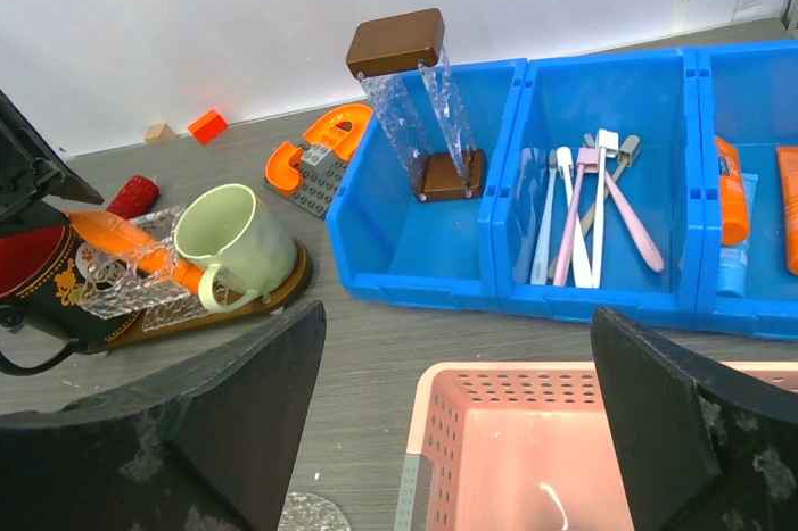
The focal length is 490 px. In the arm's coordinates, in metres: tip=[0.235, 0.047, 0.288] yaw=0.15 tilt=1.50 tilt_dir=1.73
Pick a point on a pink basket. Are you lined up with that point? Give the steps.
Pink basket: at (536, 440)
Spot straight below the gripper: (556, 490)
Error right in the picture ≈ -0.012 m
Error up in the picture ≈ 0.037 m
Picture right, in the arm's axes = (cos(yaw), sin(yaw)) = (cos(0.15), sin(0.15)) = (0.989, 0.149)
Picture up, in the arm's axes = (-sin(yaw), cos(yaw)) = (-0.149, 0.989)
Move = error right × picture right + error up × picture up = -0.012 × (0.989, 0.149) + 0.037 × (-0.149, 0.989) = (-0.017, 0.035) m
New position = tip + move = (0.235, 0.047) + (-0.017, 0.035) = (0.218, 0.082) m
Distance to move = √((-0.017)² + 0.035²) = 0.039 m
Lined up (within 0.02 m)? 0.039 ≥ 0.02, so no
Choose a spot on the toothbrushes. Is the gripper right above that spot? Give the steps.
Toothbrushes: at (572, 227)
Spot straight below the gripper: (556, 490)
Error right in the picture ≈ 0.041 m
Error up in the picture ≈ 0.220 m
Picture right, in the arm's axes = (cos(yaw), sin(yaw)) = (cos(0.15), sin(0.15)) = (0.989, 0.149)
Picture up, in the arm's axes = (-sin(yaw), cos(yaw)) = (-0.149, 0.989)
Move = error right × picture right + error up × picture up = 0.041 × (0.989, 0.149) + 0.220 × (-0.149, 0.989) = (0.008, 0.224) m
New position = tip + move = (0.235, 0.047) + (0.008, 0.224) = (0.243, 0.271) m
Distance to move = √(0.008² + 0.224²) = 0.224 m
Lined up (within 0.02 m)? 0.224 ≥ 0.02, so no
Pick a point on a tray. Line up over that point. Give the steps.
Tray: at (296, 276)
Spot straight below the gripper: (556, 490)
Error right in the picture ≈ -0.245 m
Error up in the picture ≈ 0.214 m
Picture right, in the arm's axes = (cos(yaw), sin(yaw)) = (cos(0.15), sin(0.15)) = (0.989, 0.149)
Picture up, in the arm's axes = (-sin(yaw), cos(yaw)) = (-0.149, 0.989)
Move = error right × picture right + error up × picture up = -0.245 × (0.989, 0.149) + 0.214 × (-0.149, 0.989) = (-0.274, 0.175) m
New position = tip + move = (0.235, 0.047) + (-0.274, 0.175) = (-0.039, 0.222) m
Distance to move = √((-0.274)² + 0.175²) = 0.325 m
Lined up already (within 0.02 m)? 0.325 ≥ 0.02, so no
